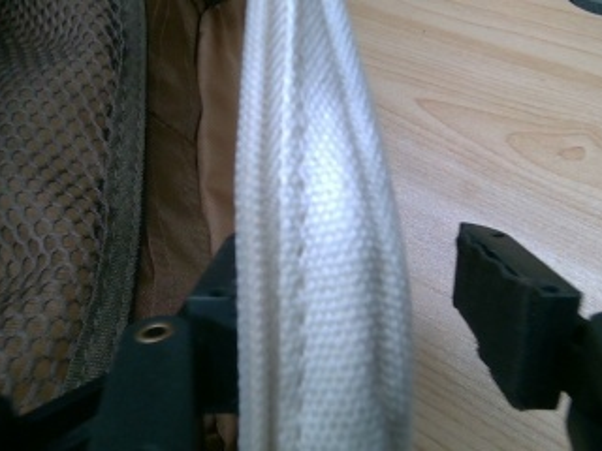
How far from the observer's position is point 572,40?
0.545 ft

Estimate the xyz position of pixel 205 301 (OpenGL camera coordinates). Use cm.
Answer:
(-1.7, -1.3, -7.4)

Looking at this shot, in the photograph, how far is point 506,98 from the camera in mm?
161

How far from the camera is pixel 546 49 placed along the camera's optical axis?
167 millimetres

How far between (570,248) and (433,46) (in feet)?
0.347

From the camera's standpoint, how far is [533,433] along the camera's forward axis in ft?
0.372

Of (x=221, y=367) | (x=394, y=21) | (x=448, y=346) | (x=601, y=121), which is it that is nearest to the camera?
(x=221, y=367)

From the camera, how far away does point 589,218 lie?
135 mm

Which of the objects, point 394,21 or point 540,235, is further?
point 394,21

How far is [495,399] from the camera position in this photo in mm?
119

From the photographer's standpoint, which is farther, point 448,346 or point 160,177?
point 160,177

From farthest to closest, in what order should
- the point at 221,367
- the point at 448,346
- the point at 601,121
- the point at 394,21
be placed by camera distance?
1. the point at 394,21
2. the point at 601,121
3. the point at 448,346
4. the point at 221,367

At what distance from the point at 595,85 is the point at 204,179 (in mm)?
163

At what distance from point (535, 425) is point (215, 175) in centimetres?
14.2

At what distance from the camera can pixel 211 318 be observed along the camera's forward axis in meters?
0.074

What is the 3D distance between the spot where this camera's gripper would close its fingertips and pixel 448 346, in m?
0.048

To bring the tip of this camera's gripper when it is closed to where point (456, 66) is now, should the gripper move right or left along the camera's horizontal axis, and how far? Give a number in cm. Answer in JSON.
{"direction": "right", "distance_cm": 5.1}

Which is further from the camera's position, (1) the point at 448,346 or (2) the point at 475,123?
(2) the point at 475,123

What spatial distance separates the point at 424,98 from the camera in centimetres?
16.9

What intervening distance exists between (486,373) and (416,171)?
76 mm

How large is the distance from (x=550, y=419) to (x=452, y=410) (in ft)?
0.091

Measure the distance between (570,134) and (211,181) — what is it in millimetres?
143

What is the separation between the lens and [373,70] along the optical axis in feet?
0.594

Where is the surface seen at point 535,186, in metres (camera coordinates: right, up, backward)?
(0.086, 0.014, -0.143)

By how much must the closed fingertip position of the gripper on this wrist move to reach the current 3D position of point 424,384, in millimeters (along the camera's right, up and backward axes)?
(22, -43, -13)

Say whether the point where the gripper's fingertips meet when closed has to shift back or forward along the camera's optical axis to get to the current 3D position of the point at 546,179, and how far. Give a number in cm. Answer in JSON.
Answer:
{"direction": "forward", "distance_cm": 3.2}

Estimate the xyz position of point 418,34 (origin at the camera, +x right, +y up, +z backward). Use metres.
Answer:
(0.054, 0.088, -0.184)
